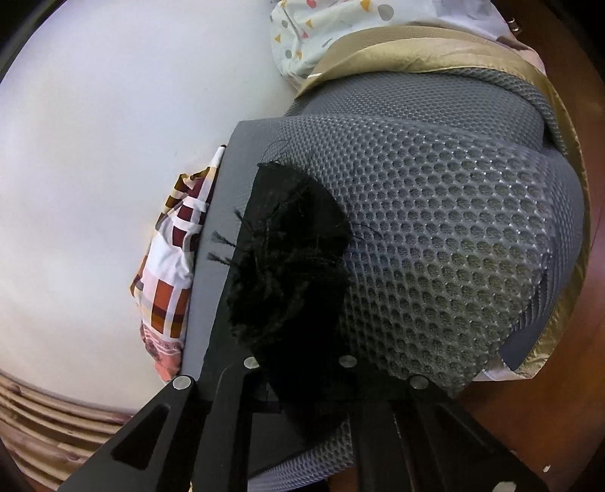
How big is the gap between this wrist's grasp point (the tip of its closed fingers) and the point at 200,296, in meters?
0.405

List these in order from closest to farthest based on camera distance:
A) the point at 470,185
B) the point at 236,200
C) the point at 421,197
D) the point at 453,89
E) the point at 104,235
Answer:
1. the point at 470,185
2. the point at 421,197
3. the point at 453,89
4. the point at 236,200
5. the point at 104,235

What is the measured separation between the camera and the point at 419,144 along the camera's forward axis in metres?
0.089

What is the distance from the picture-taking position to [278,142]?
0.734 ft

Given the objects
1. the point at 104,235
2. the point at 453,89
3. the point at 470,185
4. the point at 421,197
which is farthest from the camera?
the point at 104,235

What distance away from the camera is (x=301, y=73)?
450 mm

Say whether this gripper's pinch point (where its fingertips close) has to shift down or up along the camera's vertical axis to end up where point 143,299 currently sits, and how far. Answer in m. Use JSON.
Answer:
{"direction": "down", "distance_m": 0.090}

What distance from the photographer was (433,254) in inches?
3.12

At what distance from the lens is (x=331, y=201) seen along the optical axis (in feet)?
0.430

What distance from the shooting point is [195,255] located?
0.583 metres

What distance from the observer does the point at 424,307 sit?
8.0cm

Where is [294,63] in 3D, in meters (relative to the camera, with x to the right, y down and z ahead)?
(-0.018, -0.484, 0.434)

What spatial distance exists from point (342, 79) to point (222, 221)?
29.4cm

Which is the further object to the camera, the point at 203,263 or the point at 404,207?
the point at 203,263

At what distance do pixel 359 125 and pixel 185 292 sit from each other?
1.936 ft

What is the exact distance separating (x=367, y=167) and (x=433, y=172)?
42 millimetres

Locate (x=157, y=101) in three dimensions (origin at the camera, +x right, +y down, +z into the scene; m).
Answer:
(-0.399, -0.431, 0.443)

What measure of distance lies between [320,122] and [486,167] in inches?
5.46

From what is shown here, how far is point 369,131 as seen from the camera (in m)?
0.118

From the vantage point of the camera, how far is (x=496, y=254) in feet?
0.186

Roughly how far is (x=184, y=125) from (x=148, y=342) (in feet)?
2.330

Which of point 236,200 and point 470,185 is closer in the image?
point 470,185

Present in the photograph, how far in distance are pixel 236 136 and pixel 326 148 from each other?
0.372 meters

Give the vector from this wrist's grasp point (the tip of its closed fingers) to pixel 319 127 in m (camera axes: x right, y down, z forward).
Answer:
(0.013, -0.139, 0.034)

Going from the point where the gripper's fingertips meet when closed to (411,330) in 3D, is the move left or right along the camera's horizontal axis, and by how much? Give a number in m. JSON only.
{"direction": "right", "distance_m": 0.043}

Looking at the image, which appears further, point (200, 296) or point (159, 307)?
point (159, 307)

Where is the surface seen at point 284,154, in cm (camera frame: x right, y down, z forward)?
(-1.6, -9.7, 20.5)
